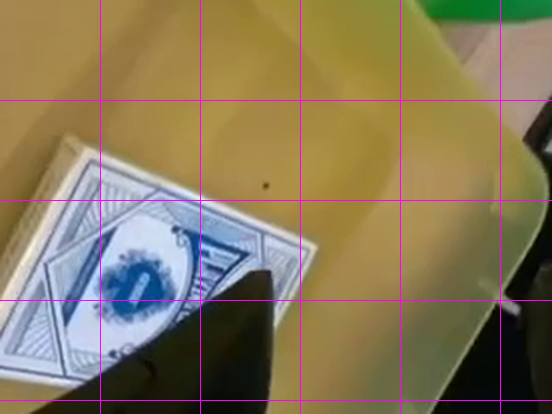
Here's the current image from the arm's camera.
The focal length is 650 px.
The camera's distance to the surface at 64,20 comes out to 17.9cm.
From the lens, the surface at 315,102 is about 23.2cm away.
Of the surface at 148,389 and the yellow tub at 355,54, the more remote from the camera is the yellow tub at 355,54.
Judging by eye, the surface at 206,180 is 21.9cm from the camera.
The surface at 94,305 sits 18.9cm from the camera.
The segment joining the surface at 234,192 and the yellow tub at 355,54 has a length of 6.3cm.
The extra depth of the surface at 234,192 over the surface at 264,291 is 12.9cm.
